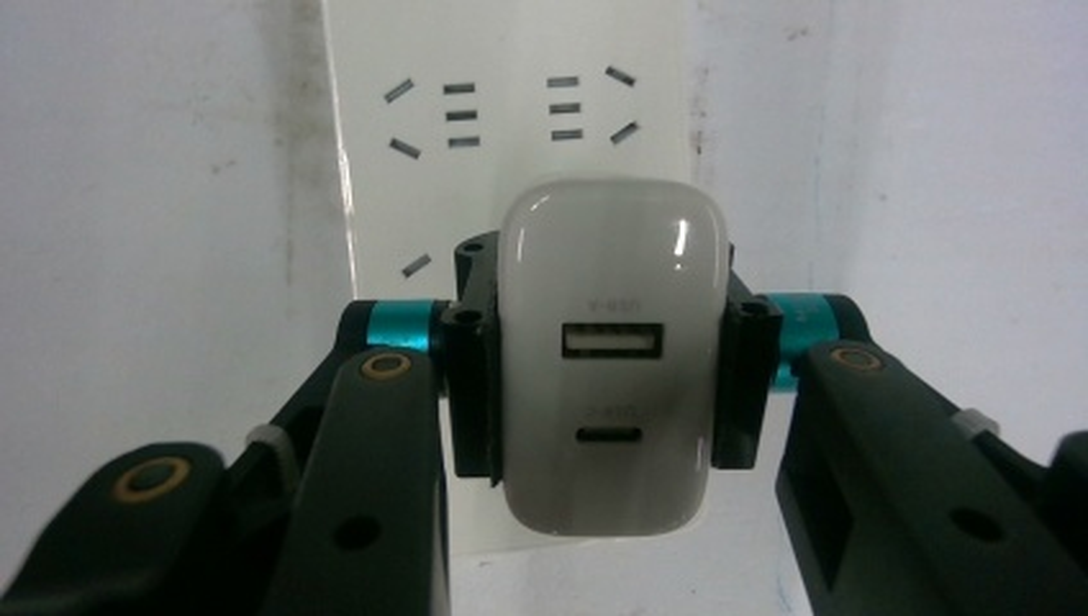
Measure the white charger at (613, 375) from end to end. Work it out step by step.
Physical size ≈ 6.0 cm
Opposite edges: (613, 180), (613, 535)
Size in pixels = 535 − 180 = 355 px
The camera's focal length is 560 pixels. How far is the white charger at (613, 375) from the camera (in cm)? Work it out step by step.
Depth = focal length × physical size / size in pixels = 560 × 6.0 / 355 = 9.5 cm
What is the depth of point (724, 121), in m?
0.167
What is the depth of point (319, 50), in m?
0.157
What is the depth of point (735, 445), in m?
0.093
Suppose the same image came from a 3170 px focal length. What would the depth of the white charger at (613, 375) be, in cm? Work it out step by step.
Depth = focal length × physical size / size in pixels = 3170 × 6.0 / 355 = 53.6 cm
